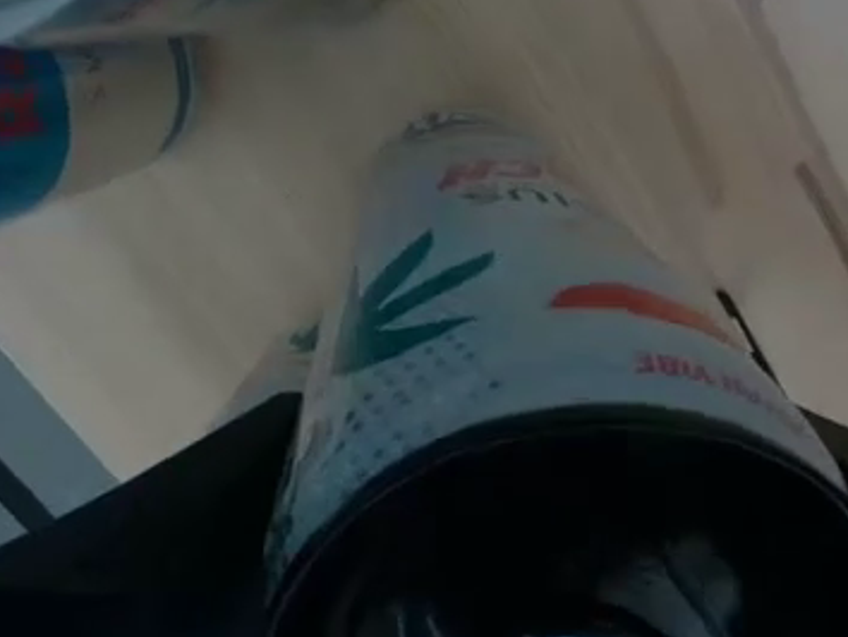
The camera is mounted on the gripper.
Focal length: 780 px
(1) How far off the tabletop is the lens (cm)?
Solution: The camera is at 25.1 centimetres.
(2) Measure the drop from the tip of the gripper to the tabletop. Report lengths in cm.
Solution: The tips are 15.5 centimetres up.
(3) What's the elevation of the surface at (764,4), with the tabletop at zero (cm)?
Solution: It's 0.0 centimetres up.
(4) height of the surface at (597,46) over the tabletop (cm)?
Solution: It's 0.0 centimetres up.
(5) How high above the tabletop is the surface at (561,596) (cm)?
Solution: Its height is 19.4 centimetres.
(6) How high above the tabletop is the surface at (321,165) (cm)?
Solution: It's 4.4 centimetres up.
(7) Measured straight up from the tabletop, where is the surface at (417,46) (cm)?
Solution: It's 4.4 centimetres up.
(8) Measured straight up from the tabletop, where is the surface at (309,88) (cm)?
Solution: It's 4.4 centimetres up.
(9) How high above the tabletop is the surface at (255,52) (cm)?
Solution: Its height is 4.4 centimetres.
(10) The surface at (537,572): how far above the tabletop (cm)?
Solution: Its height is 19.2 centimetres.
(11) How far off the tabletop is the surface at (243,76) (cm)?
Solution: Its height is 4.4 centimetres.
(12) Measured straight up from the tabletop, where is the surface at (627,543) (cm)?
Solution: It's 19.0 centimetres up.
